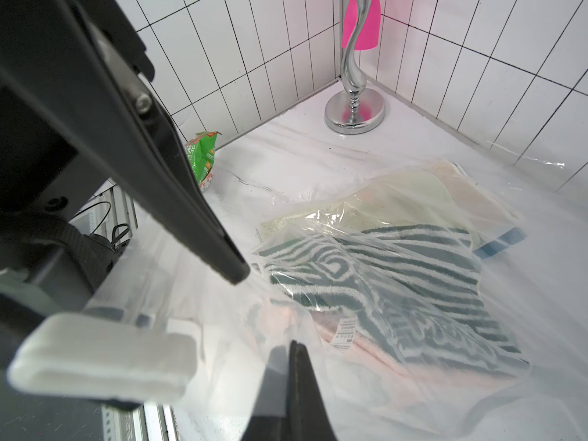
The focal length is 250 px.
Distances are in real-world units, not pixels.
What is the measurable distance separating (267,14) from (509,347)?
0.761 m

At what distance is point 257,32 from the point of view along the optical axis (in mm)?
603

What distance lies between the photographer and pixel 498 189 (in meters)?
0.483

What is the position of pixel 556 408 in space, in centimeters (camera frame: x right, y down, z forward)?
(32.2, 21.5, 31.2)

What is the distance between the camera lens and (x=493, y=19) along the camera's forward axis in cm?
42.3

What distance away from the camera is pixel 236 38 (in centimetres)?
58.7

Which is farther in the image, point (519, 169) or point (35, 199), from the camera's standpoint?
point (519, 169)

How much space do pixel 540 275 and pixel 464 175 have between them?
205 mm

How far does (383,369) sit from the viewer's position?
1.176 feet

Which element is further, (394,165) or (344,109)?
(344,109)

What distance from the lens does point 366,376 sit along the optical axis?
1.177ft

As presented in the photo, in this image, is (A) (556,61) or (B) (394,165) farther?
(B) (394,165)

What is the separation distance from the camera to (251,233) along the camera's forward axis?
0.513m

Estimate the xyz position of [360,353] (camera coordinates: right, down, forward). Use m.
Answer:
(0.099, 0.186, 0.373)

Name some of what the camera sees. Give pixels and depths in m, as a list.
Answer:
- green packet [204, 160]: 0.507 m
- bag [556, 297]: 0.375 m
- chrome stand [354, 110]: 0.630 m
- striped towel [383, 266]: 0.433 m

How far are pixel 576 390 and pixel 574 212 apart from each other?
0.264 m

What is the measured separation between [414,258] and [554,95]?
0.317 m

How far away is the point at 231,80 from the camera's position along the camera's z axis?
64.1 cm
